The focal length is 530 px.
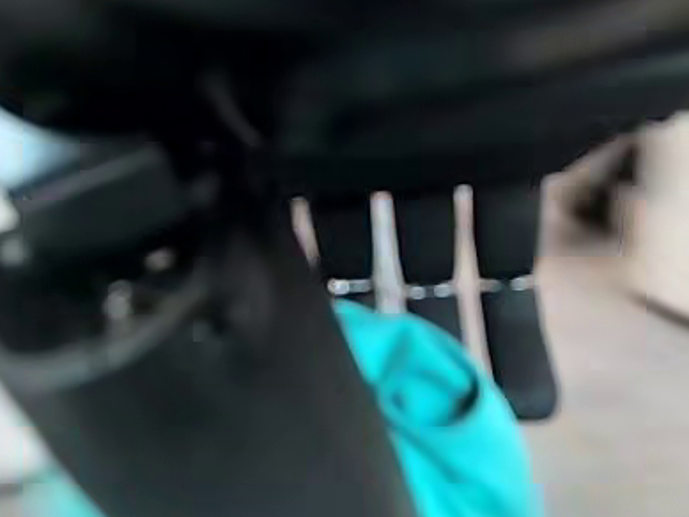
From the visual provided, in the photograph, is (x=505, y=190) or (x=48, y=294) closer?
(x=48, y=294)

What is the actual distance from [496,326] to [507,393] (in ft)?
0.060

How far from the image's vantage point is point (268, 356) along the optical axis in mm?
65

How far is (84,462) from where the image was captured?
66 mm

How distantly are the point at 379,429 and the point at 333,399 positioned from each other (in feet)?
0.041

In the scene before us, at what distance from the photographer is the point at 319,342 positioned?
69mm

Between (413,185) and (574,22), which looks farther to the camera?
(413,185)

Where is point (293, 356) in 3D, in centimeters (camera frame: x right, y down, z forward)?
(-0.6, 1.2, 6.6)

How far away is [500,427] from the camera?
13.6 cm

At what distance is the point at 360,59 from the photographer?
5.3 centimetres

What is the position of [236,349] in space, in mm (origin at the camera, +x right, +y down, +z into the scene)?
(-12, 10, 63)

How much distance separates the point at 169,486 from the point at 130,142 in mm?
40

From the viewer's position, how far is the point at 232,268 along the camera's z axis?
63mm

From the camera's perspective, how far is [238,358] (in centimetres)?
6.3

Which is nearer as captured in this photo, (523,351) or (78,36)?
(78,36)

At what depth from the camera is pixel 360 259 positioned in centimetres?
15.7

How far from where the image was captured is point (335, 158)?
0.209 feet

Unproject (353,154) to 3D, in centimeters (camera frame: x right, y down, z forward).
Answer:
(0.1, -1.2, 6.2)

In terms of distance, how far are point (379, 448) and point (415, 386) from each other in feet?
0.207

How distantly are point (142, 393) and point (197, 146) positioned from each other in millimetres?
28

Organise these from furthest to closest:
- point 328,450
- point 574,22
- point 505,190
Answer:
point 505,190 > point 328,450 > point 574,22

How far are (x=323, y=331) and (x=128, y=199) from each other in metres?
0.027

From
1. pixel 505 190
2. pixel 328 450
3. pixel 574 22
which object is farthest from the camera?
pixel 505 190
